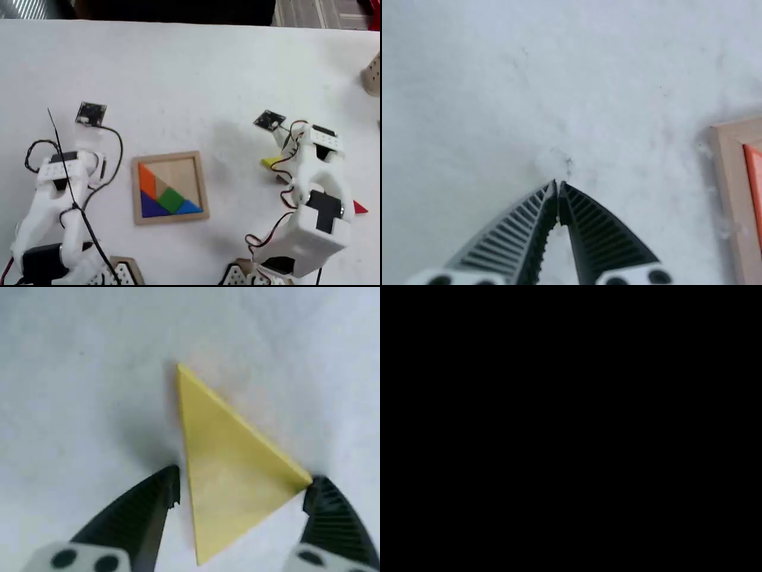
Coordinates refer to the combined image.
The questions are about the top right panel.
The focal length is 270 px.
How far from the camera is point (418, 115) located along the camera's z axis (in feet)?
0.449

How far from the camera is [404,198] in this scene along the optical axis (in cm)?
14.5

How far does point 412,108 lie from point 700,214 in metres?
0.151

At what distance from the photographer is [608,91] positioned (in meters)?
0.125

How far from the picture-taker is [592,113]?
0.419 ft

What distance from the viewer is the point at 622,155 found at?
0.129 m

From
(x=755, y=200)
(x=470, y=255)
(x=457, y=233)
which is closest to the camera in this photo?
(x=470, y=255)

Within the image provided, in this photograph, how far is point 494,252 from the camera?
0.283 ft

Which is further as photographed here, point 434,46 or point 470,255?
point 434,46

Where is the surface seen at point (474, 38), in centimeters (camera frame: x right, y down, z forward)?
(-4.6, -5.0, 12.9)

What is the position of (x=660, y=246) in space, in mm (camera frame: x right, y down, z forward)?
(44, 51, 133)

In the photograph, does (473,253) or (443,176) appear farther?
(443,176)

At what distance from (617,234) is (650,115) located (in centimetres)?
5.8

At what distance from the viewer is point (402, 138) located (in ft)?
0.458

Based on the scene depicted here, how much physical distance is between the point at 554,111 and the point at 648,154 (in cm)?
4.9

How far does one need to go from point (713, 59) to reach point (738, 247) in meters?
0.089

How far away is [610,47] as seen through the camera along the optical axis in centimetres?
12.3
